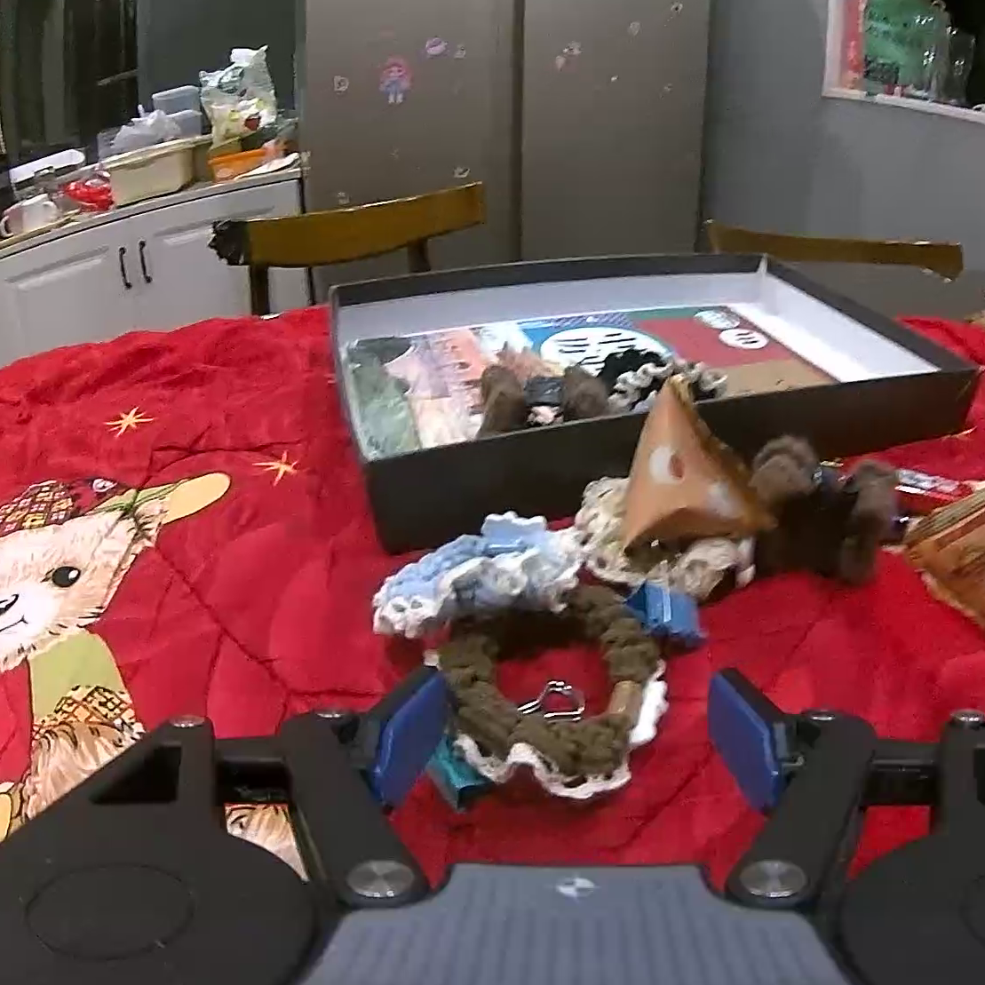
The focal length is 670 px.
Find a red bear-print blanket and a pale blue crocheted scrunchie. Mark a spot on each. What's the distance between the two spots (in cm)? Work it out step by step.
Red bear-print blanket: pixel (136, 520), depth ≈ 24.7 cm
Pale blue crocheted scrunchie: pixel (482, 573), depth ≈ 17.7 cm
Gap in the image plane ≈ 17.0 cm
Depth gap = 24.7 - 17.7 = 7.0 cm
Total distance = √(gap in the image plane² + depth gap²) = √(17.0² + 7.0²) = 18.4 cm
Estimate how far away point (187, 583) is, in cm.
21.7
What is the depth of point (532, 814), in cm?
15.5
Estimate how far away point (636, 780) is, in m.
0.165
